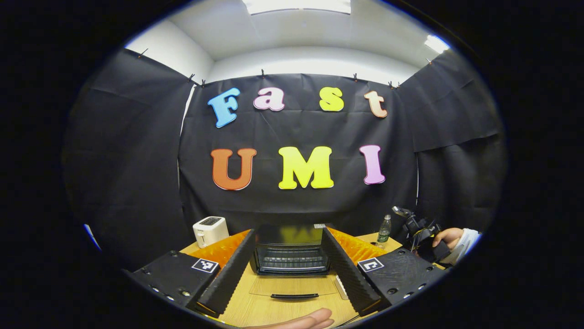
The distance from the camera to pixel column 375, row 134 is 85.6cm.
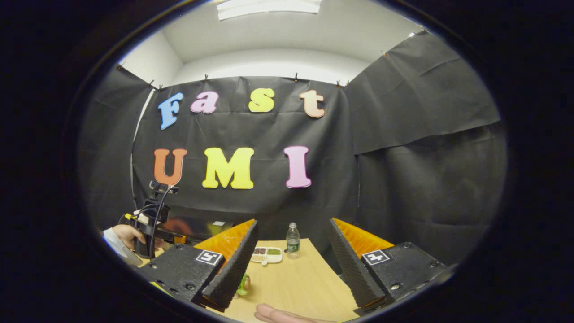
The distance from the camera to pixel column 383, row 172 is 75.4cm.
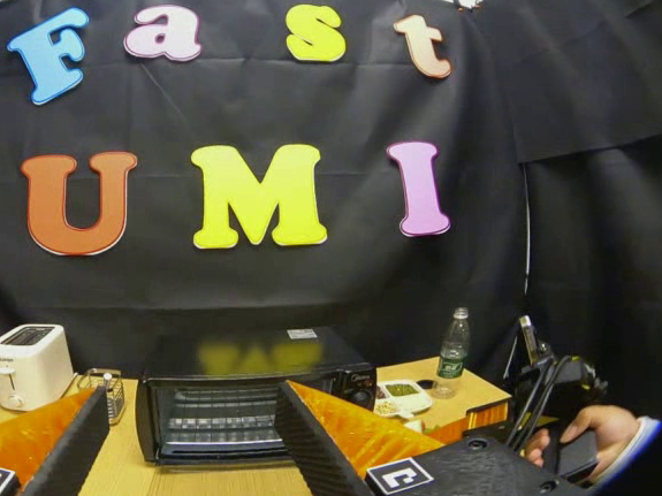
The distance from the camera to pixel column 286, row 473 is 44.4cm.
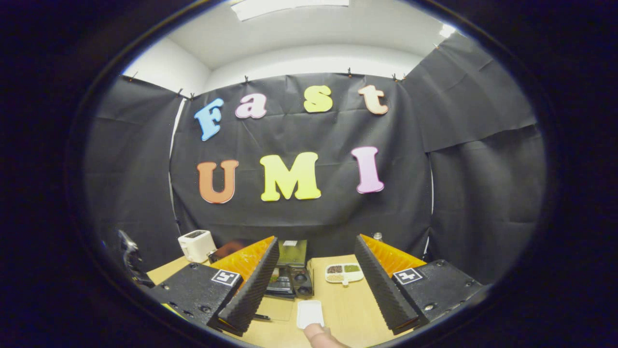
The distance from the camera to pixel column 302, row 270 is 37.8cm.
